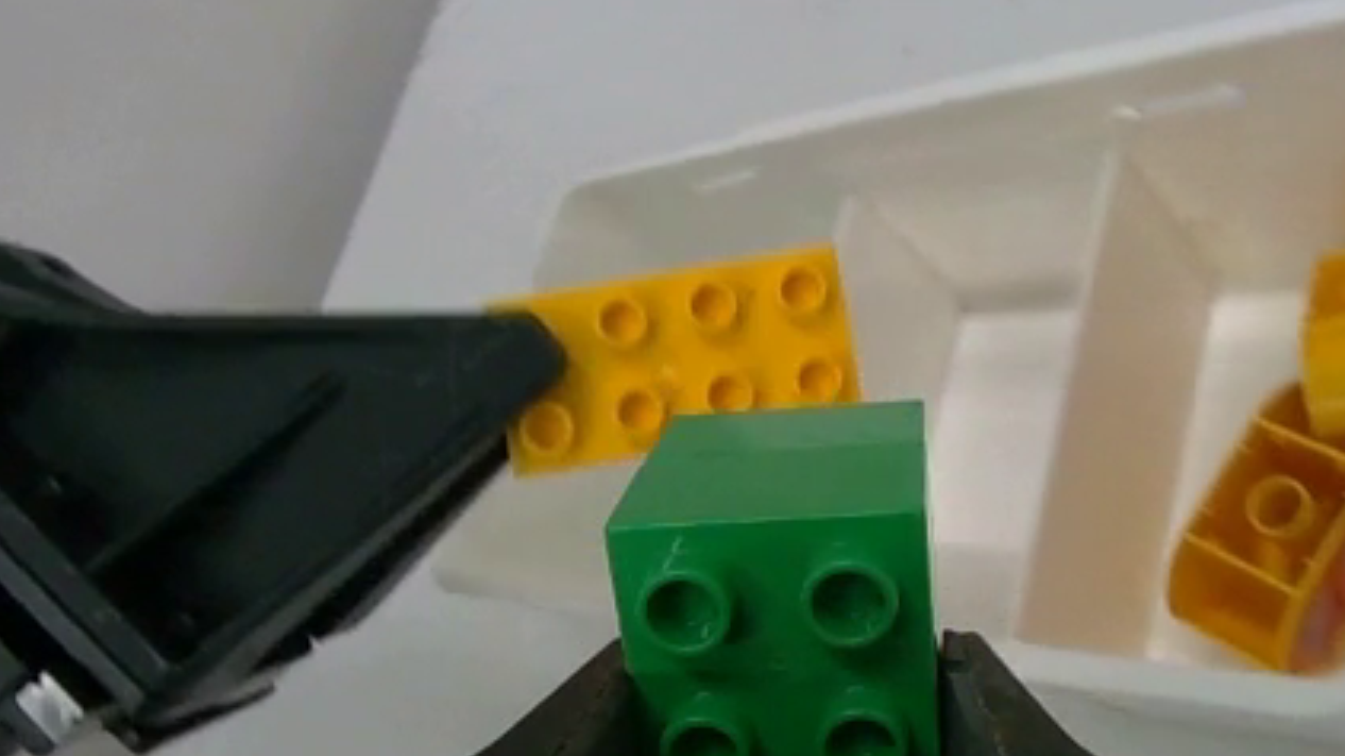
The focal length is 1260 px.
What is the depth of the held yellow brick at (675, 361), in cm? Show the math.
Actual size: about 5.1 cm
Edge pixels: (561, 381), (850, 331)
Size in the image = sqrt((850 - 561)^2 + (381 - 331)^2) = 293 px
Depth = focal length * actual size / size in the image = 1260 * 5.1 / 293 = 21.9 cm
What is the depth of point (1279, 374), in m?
0.326
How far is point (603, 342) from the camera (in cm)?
21.4
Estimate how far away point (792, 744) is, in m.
0.125
